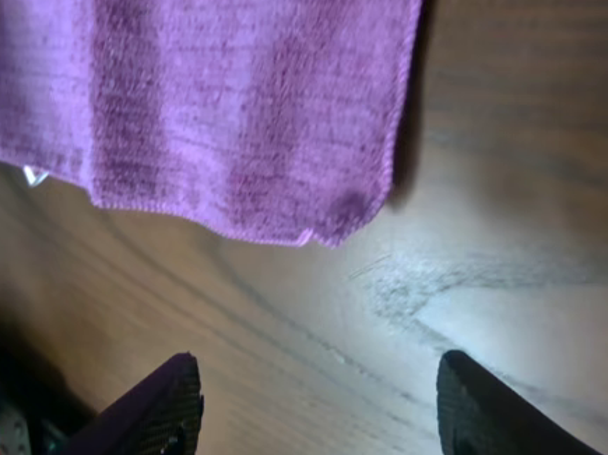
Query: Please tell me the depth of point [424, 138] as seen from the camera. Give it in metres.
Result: I'd estimate 0.137 metres.
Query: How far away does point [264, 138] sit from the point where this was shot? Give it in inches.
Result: It's about 6.4 inches away.
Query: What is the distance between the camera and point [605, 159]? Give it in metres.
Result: Approximately 0.111 metres.
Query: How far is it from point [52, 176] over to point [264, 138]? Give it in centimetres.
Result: About 18.0 centimetres.
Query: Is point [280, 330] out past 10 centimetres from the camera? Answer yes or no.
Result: Yes
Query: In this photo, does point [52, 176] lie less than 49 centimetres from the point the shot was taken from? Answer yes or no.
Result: Yes
